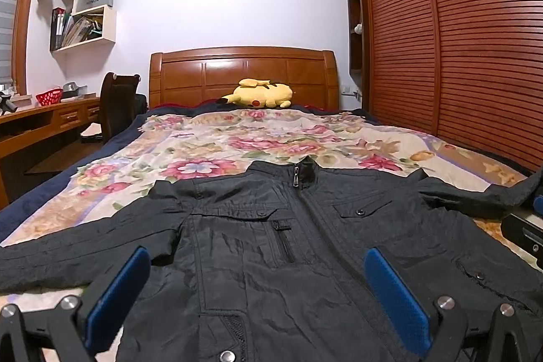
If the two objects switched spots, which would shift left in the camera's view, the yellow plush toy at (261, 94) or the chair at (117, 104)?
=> The yellow plush toy
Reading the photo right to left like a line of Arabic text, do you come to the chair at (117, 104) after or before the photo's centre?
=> After
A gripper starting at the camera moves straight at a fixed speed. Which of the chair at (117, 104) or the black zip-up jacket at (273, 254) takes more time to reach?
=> The chair
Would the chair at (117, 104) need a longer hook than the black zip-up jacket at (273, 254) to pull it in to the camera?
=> Yes
